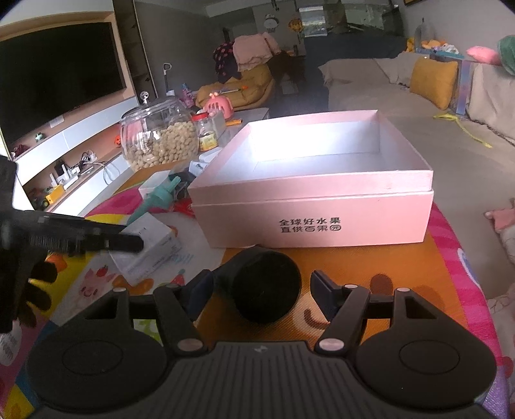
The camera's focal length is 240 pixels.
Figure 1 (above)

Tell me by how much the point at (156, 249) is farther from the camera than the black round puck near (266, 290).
8.9 centimetres.
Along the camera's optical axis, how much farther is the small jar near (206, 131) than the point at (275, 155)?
51.6 centimetres.
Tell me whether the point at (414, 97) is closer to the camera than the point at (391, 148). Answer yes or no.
No.
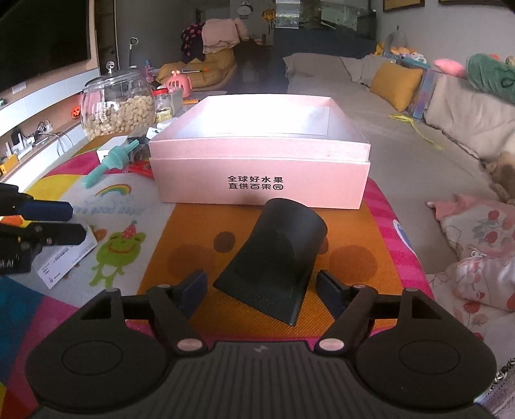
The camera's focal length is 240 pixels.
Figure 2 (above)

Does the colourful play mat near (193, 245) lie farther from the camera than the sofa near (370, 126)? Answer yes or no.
No.
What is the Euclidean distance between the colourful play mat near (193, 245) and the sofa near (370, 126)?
73.1 centimetres.
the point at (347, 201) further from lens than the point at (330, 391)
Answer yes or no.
Yes.
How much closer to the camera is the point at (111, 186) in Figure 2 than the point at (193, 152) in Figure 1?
49.9 centimetres.
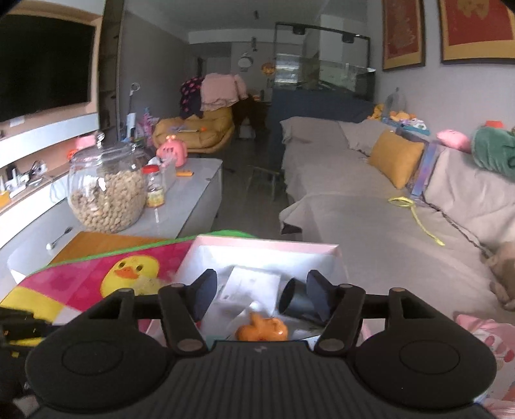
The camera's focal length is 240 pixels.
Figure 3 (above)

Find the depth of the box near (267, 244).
32.0 centimetres.
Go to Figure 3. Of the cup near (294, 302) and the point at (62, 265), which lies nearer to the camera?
The cup near (294, 302).
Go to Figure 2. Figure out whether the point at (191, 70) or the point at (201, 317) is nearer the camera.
The point at (201, 317).
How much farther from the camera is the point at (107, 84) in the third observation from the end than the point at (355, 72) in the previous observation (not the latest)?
30.9 centimetres.
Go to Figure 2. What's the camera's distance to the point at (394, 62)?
109.1 centimetres.
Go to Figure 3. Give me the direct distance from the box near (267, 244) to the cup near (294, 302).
9.1 centimetres.
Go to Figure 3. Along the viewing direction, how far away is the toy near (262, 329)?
21.6 centimetres.
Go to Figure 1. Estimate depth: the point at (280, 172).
32.1 centimetres.
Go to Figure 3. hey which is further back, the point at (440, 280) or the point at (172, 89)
The point at (172, 89).
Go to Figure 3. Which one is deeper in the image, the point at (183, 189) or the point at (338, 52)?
The point at (338, 52).
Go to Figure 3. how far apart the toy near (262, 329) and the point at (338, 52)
280.9 centimetres.
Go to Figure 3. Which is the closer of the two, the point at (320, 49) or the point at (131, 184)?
The point at (131, 184).
